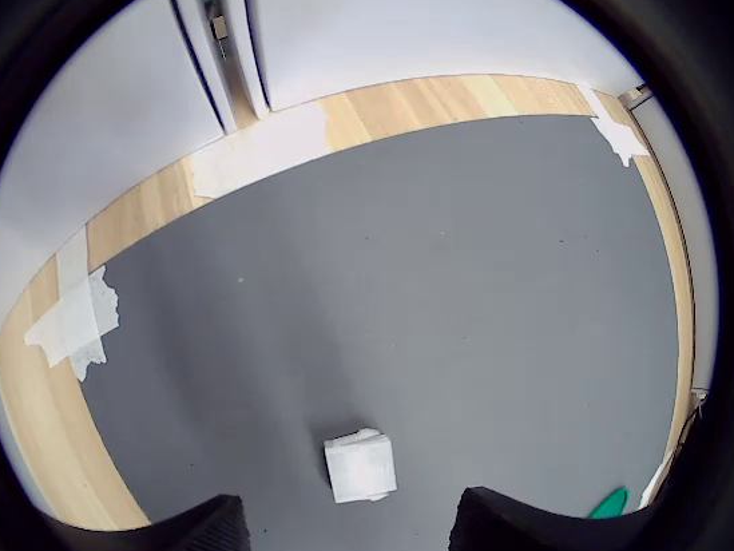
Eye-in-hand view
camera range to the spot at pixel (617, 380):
6.1 inches
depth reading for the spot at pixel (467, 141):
6.3 inches
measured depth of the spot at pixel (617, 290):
6.3 inches
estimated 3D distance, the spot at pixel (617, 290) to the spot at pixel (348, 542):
7.5 inches
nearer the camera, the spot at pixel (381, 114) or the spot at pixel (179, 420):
the spot at pixel (179, 420)
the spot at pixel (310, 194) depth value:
5.7 inches
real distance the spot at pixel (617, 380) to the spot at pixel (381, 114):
7.5 inches
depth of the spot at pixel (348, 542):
5.0 inches
